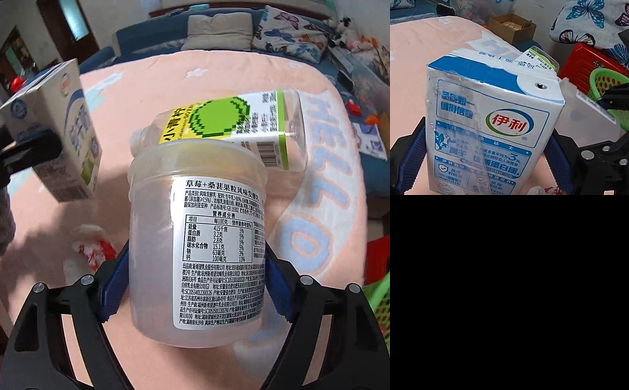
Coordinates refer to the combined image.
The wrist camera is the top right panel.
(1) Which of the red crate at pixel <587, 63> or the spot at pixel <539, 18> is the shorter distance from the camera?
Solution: the red crate at pixel <587, 63>
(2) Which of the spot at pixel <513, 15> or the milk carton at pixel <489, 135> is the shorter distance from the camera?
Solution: the milk carton at pixel <489, 135>
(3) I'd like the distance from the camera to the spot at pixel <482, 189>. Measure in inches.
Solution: 4.2 inches
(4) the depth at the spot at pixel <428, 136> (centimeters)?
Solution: 9.2 centimeters
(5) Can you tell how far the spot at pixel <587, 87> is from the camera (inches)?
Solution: 30.4 inches
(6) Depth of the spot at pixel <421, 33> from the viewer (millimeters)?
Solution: 377 millimeters
